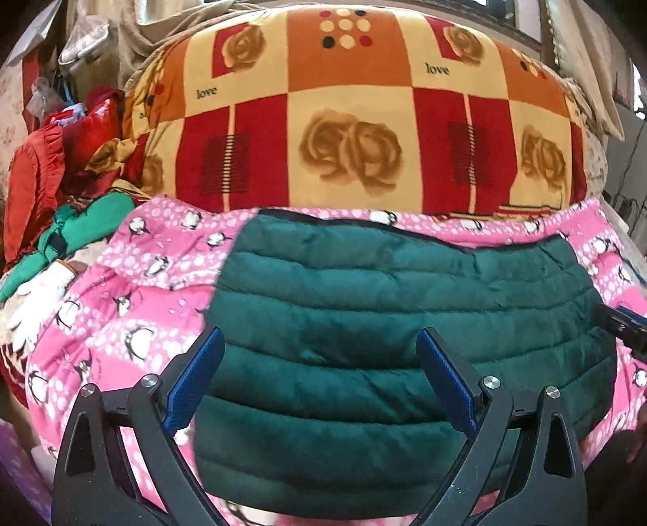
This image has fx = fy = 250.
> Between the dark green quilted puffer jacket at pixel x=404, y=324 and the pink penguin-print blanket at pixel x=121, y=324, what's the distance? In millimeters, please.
359 mm
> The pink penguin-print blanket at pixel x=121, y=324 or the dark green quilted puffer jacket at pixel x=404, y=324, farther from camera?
the pink penguin-print blanket
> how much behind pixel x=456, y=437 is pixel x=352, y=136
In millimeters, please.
328 mm
